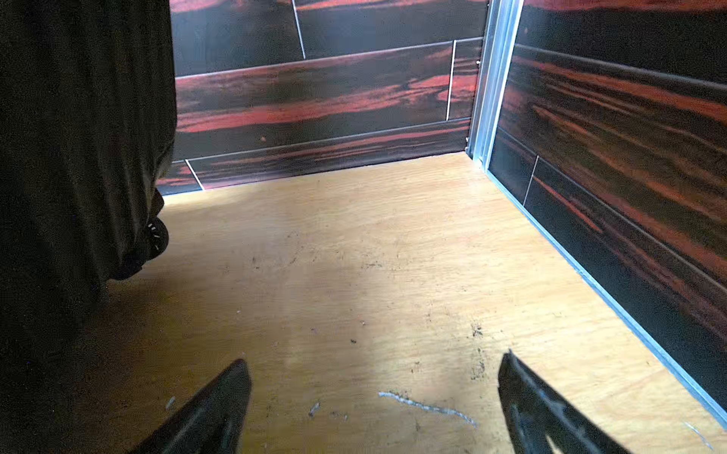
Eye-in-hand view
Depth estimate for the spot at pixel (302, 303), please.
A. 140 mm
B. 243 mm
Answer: B
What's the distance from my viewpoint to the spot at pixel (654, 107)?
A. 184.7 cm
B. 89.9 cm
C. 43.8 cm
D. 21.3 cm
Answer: D
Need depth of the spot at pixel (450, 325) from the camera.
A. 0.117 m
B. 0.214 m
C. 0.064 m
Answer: B
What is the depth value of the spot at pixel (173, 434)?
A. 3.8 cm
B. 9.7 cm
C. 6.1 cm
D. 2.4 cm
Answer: C
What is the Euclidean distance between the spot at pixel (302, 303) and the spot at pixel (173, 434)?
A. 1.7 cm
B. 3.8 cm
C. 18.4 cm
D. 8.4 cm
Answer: C
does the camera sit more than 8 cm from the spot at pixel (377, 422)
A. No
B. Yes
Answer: B
